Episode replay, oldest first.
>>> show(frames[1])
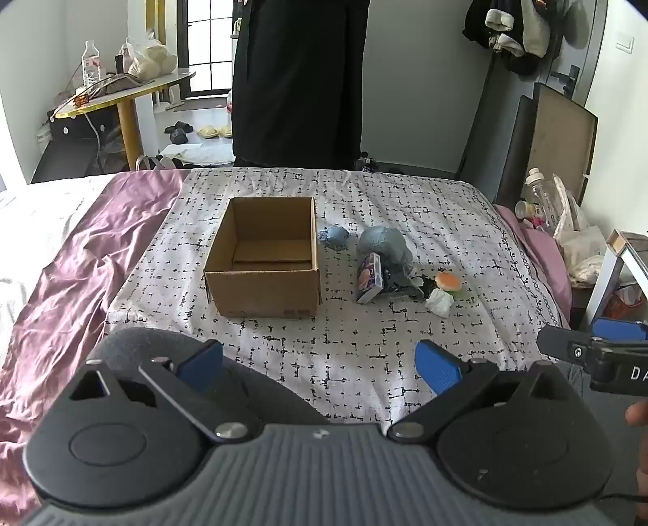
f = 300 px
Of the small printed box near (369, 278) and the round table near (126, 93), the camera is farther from the round table.
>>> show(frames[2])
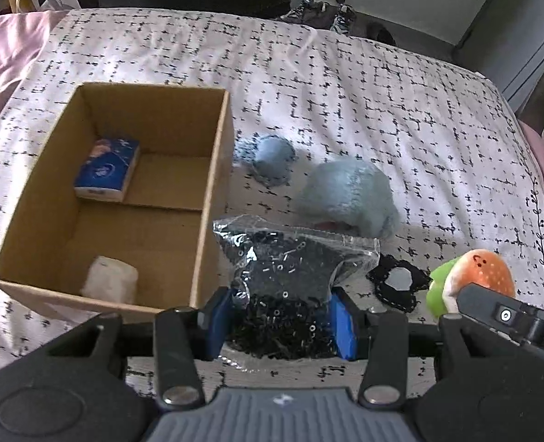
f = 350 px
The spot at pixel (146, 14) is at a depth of 18.7 inches.
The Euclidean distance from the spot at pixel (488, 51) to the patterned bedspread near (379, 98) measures 48.4 inches.
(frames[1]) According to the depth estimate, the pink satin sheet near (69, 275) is 19.0 inches from the camera.
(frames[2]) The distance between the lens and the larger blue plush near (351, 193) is 11.6 inches.
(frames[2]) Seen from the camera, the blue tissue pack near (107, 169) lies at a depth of 12.1 inches.
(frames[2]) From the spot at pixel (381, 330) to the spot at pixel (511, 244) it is 17.1 inches.
